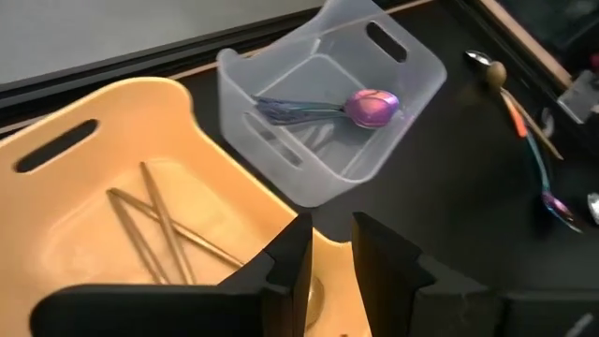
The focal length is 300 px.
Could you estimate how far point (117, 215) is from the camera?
0.699ft

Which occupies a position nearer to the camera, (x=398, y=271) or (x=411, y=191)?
(x=398, y=271)

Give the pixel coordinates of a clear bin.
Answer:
(327, 103)

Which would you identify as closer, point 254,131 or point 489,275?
point 254,131

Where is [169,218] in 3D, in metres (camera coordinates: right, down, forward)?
(-0.097, 0.034, 0.221)

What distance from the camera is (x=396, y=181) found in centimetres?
32.4

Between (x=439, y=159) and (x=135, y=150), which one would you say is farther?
(x=439, y=159)

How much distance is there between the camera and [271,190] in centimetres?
27.0

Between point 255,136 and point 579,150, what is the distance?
540mm

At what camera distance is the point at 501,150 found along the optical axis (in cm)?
41.1

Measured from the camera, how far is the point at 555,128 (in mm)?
483

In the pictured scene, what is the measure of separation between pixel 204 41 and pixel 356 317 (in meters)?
0.28

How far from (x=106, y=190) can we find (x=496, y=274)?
1.220 ft

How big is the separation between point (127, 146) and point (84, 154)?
0.03 metres

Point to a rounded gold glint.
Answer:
(313,295)

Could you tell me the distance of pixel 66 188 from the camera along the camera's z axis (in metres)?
0.19

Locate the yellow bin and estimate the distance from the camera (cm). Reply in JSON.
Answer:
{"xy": [84, 206], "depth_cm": 20.7}

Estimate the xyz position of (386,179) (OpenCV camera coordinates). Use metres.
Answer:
(0.089, 0.008, 0.321)

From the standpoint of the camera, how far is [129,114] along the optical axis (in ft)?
0.63

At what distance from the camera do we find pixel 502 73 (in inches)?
17.50
